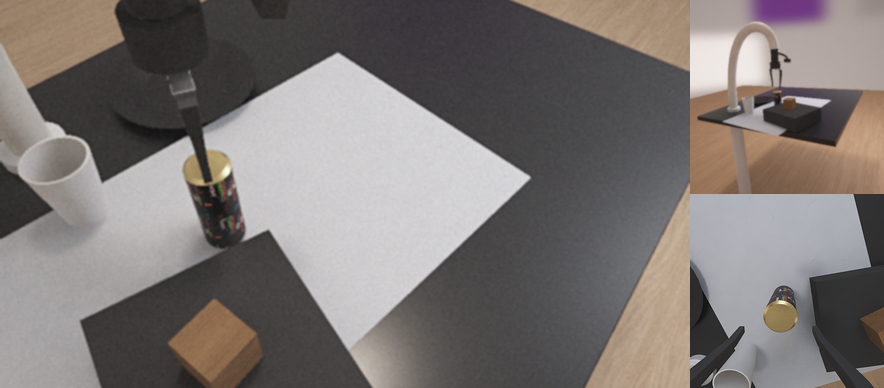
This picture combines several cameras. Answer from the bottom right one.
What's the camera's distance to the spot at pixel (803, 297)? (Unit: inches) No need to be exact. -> 13 in or so.
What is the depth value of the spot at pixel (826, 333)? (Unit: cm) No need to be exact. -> Approximately 26 cm.
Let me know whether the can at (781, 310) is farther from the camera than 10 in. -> no
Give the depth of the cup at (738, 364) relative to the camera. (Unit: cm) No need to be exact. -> I'd estimate 27 cm.
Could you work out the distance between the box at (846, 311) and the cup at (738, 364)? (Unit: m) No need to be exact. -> That's roughly 0.25 m.
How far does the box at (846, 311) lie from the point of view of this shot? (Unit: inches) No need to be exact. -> I'd say 10 in.
